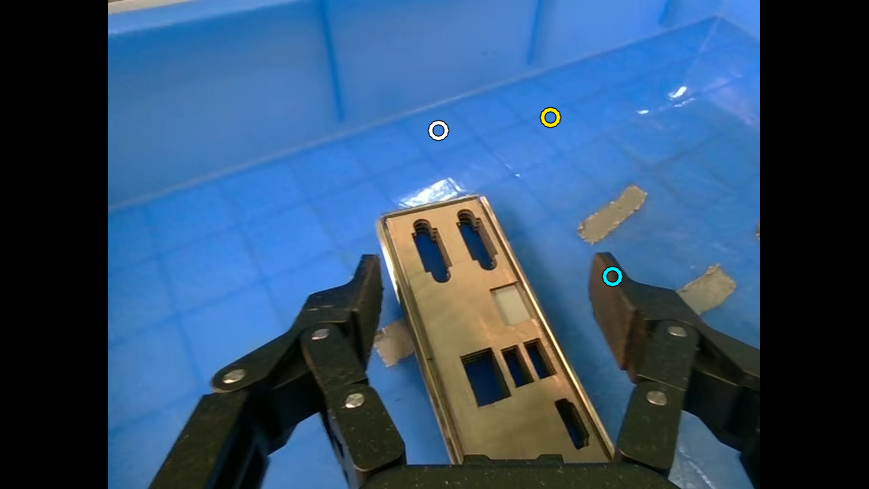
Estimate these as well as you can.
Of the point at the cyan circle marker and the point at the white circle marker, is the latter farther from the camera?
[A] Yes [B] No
A
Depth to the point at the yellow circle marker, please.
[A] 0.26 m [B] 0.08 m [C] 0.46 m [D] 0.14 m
A
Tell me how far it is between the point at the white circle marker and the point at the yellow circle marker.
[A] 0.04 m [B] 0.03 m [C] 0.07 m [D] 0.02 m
C
